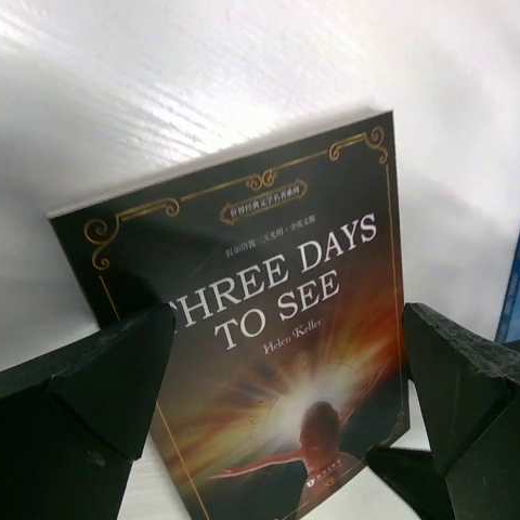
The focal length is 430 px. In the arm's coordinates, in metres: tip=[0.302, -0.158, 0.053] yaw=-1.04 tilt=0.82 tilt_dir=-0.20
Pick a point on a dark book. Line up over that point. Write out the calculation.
Dark book: pixel (270, 248)
Going straight down, the gripper lands at: (243, 286)
Offset right in the image ≈ 0.013 m
Offset up in the image ≈ 0.013 m
Image right, in the arm's axes = (cos(yaw), sin(yaw)) = (cos(-1.04), sin(-1.04)) = (0.506, -0.862)
Image up, in the arm's axes = (-sin(yaw), cos(yaw)) = (0.862, 0.506)
Move = offset right × image right + offset up × image up = 0.013 × (0.506, -0.862) + 0.013 × (0.862, 0.506) = (0.018, -0.005) m
Goal = tip + move = (0.302, -0.158) + (0.018, -0.005) = (0.320, -0.163) m
Distance to move = √(0.018² + (-0.005)²) = 0.019 m
Already lined up (within 0.02 m)? 0.019 < 0.02, so yes
